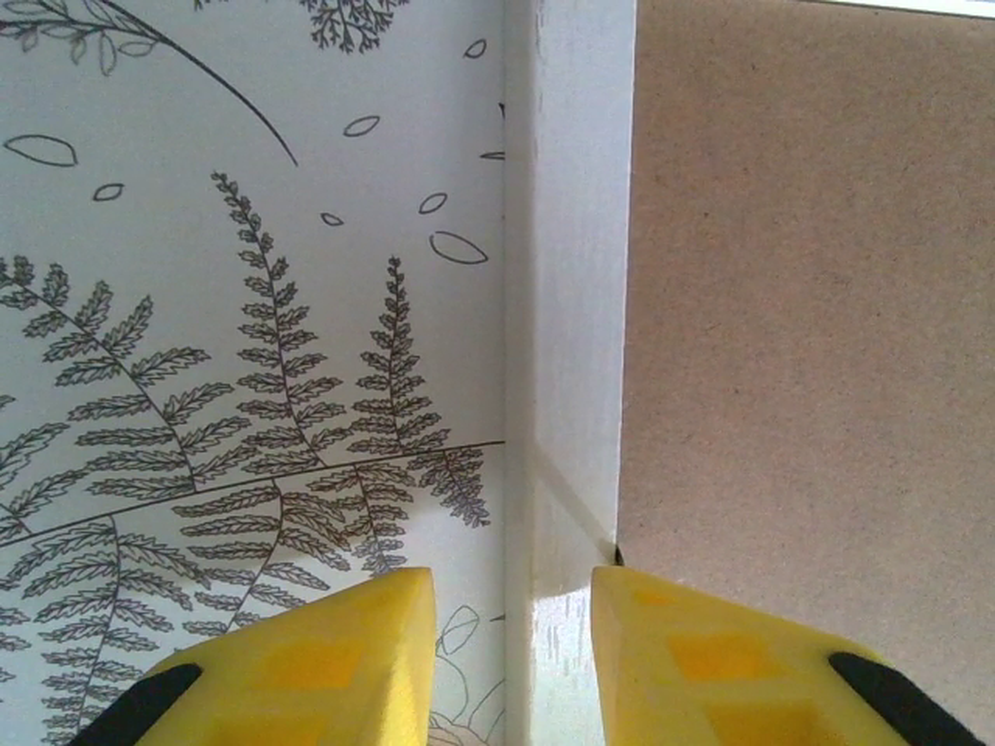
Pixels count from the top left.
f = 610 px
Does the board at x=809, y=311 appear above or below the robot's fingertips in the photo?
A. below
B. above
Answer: B
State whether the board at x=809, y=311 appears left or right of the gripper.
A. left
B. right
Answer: B
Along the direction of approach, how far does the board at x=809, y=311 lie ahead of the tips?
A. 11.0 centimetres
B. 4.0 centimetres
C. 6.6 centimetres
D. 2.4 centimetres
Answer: B
